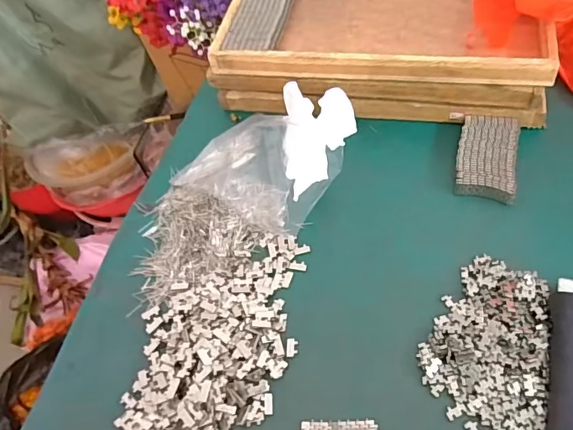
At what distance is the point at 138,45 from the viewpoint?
3.279 feet

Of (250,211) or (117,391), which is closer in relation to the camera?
(117,391)

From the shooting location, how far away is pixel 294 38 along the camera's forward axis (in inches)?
23.43

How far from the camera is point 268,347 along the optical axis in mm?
429

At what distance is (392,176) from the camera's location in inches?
21.05

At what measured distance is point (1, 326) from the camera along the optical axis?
4.325 ft

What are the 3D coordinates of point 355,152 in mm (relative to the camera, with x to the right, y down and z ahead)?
(86, -73, 557)

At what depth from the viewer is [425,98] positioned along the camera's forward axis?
54.3cm

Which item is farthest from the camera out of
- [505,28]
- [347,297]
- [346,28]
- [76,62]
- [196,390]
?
[76,62]

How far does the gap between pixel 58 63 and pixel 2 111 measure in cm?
14.6

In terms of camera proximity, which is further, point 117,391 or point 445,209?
point 445,209

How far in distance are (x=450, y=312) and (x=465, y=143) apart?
0.663 ft

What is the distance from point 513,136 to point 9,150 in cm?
117.6

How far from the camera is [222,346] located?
0.43m

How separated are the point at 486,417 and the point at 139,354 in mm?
319

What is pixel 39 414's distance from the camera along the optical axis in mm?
429

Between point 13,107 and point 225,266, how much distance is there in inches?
29.47

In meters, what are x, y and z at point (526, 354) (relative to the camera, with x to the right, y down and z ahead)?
(0.213, 0.123, 0.380)

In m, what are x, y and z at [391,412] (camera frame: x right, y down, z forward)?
(0.091, 0.171, 0.384)

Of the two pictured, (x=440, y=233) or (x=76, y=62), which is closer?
(x=440, y=233)

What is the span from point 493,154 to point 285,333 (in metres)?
0.30

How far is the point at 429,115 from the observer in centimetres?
55.9

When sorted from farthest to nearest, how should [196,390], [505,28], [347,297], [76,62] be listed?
[76,62] → [505,28] → [347,297] → [196,390]
